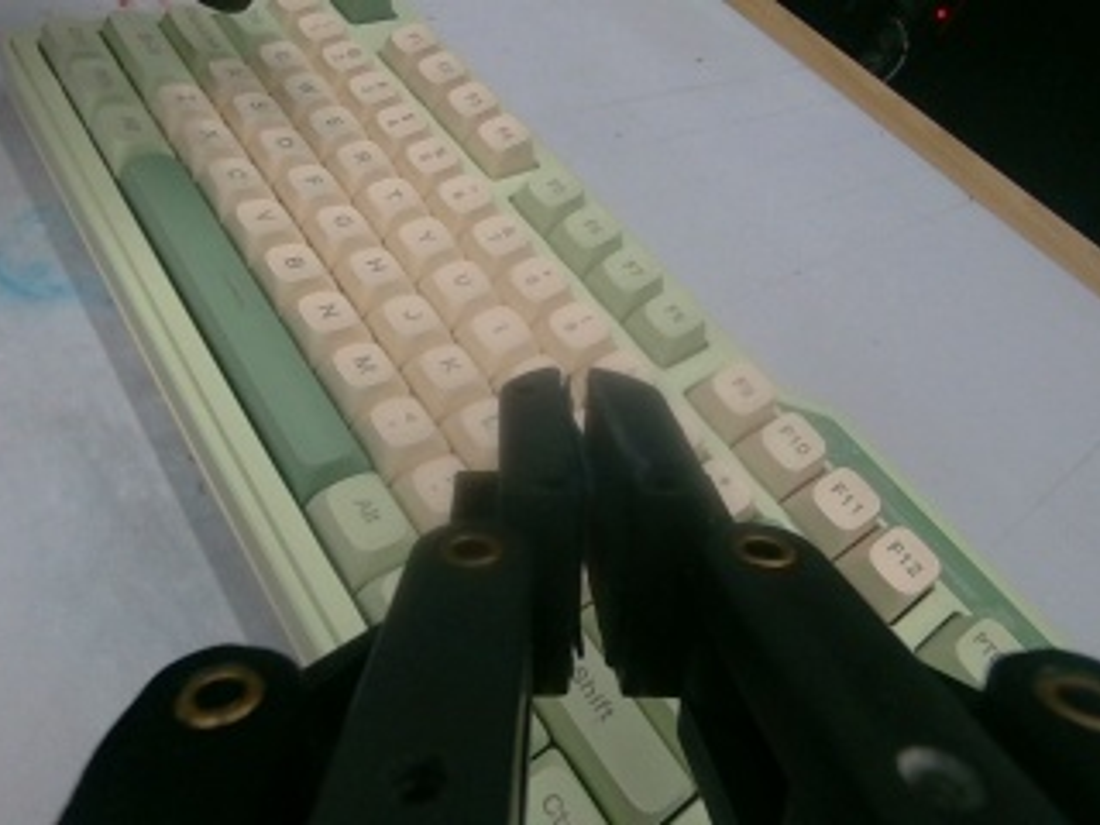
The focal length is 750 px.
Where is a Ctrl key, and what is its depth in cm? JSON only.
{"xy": [558, 782], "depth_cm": 13.6}
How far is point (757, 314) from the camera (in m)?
0.280
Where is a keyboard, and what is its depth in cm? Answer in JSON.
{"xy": [362, 256], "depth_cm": 20.2}
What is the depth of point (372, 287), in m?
0.197
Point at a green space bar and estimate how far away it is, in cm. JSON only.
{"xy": [287, 403], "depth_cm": 17.2}
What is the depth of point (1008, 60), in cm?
153.2
